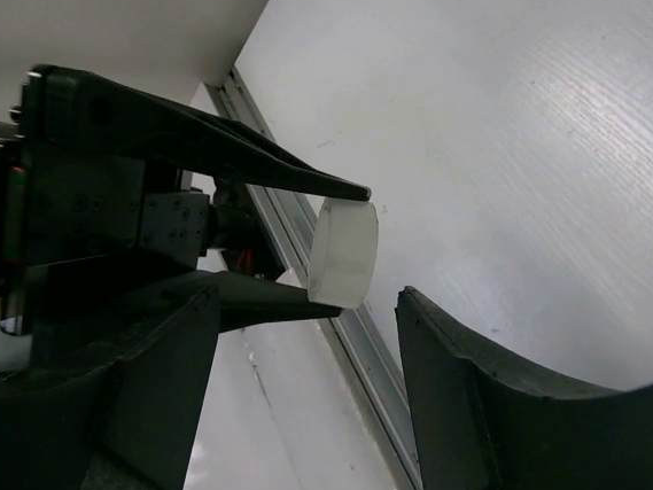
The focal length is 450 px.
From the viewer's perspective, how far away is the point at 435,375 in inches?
3.83

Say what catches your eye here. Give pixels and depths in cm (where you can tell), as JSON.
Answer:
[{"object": "ring", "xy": [342, 255]}, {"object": "metal rail", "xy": [348, 343], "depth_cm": 50.2}]

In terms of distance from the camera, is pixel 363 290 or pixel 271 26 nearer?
pixel 363 290

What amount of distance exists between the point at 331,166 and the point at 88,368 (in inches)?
18.54

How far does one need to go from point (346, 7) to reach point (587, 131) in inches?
12.81

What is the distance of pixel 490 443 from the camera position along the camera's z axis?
0.214 feet

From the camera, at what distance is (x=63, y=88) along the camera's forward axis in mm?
125

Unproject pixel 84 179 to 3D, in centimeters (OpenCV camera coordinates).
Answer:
(-8.0, -2.2, 14.7)

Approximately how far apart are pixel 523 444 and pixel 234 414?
656 millimetres

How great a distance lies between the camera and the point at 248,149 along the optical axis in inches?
6.57

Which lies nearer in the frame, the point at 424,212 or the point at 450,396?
the point at 450,396

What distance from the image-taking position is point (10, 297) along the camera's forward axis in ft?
0.478

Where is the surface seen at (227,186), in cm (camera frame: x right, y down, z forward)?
(-14.6, -8.7, 66.5)

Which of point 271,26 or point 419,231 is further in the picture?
point 271,26

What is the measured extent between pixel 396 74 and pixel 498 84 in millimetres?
119

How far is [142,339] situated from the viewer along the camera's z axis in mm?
96

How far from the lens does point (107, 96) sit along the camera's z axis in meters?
0.131

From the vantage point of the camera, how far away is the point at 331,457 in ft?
1.663
